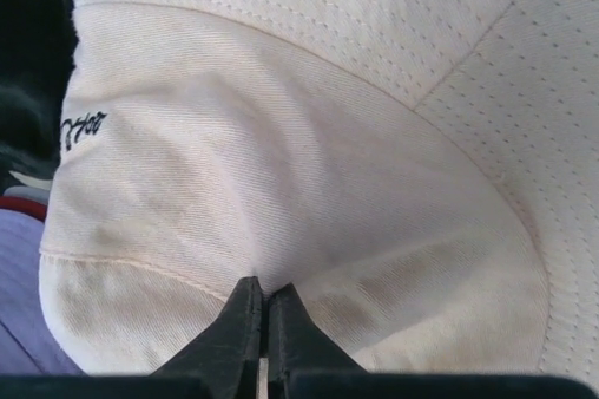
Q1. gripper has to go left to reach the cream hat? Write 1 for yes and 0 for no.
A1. 0

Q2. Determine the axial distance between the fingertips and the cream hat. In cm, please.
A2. roughly 3.3cm

